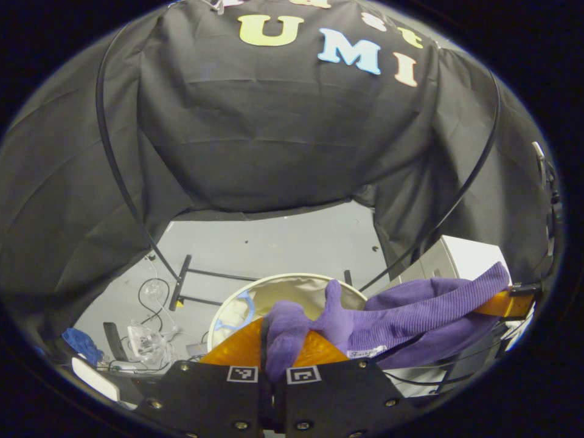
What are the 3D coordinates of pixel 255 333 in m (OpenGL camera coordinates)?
(-0.022, -0.087, -0.108)

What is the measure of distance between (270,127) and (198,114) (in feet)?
1.214

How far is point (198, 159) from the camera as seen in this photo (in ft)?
2.960

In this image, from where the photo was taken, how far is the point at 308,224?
49.24 inches

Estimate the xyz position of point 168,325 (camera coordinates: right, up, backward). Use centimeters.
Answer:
(-54.6, -56.1, -62.5)

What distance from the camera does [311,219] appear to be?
4.217 ft

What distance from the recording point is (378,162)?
116.9 centimetres

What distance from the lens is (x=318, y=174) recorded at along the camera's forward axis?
1150 millimetres

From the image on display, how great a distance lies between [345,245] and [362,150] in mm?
673

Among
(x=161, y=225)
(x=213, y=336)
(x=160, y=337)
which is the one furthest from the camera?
(x=161, y=225)

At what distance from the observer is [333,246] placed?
1.161m

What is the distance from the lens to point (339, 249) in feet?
3.788

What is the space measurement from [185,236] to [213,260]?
26.3cm

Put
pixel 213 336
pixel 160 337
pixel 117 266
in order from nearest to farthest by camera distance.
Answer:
pixel 213 336 → pixel 160 337 → pixel 117 266

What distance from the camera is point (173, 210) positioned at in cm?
100.5

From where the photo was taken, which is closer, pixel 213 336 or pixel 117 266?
pixel 213 336

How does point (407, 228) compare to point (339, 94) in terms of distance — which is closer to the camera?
point (339, 94)

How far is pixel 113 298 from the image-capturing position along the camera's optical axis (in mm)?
624

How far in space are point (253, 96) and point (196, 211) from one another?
86.5 centimetres

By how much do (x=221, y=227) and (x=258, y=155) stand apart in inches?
21.14

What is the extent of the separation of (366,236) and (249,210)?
32.07 inches

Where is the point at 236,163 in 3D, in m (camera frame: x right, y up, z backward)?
(-0.288, 0.337, -0.973)
